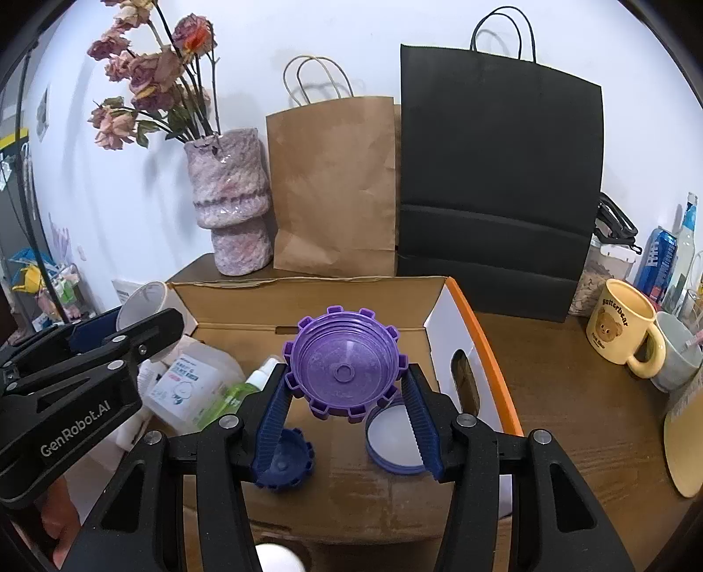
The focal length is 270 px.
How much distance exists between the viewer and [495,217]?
262 millimetres

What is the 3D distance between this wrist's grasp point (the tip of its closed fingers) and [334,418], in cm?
10.2

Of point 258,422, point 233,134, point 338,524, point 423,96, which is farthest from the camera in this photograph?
point 233,134

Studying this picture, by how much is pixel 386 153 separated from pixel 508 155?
6.06 inches

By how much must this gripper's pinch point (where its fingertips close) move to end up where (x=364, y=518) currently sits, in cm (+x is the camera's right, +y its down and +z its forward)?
(1.0, 11.1, 0.7)

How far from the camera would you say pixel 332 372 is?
0.369ft

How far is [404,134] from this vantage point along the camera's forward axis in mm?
249

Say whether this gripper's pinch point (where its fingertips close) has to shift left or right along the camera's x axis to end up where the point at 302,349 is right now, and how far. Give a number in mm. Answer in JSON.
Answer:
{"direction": "left", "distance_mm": 21}

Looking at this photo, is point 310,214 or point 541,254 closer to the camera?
point 541,254

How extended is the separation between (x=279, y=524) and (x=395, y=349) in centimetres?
14.9

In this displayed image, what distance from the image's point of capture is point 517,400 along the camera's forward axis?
0.672 feet

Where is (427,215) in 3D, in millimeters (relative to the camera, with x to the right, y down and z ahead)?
(91, -94, 289)

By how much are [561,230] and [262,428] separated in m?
0.343

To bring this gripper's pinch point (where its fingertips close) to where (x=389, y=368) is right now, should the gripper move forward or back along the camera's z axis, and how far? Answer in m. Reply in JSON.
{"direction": "back", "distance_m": 0.019}

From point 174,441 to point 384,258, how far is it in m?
0.337

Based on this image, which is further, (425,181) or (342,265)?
(342,265)

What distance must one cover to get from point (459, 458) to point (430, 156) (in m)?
0.282

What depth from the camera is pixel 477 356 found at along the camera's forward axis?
0.180 m

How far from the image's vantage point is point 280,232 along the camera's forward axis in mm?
430

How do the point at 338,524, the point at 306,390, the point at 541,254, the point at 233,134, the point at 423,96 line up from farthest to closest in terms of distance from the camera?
the point at 233,134
the point at 541,254
the point at 423,96
the point at 338,524
the point at 306,390

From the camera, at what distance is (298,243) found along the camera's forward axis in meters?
0.412

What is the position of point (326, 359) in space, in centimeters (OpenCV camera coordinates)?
(-0.9, 2.7, 11.5)

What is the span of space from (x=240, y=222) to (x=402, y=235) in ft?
0.782

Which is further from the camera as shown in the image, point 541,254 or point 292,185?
point 292,185

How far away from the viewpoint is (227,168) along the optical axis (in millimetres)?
327

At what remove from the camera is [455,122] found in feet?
0.739

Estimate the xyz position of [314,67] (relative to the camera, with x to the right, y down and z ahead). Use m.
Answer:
(-0.051, -0.354, 0.302)
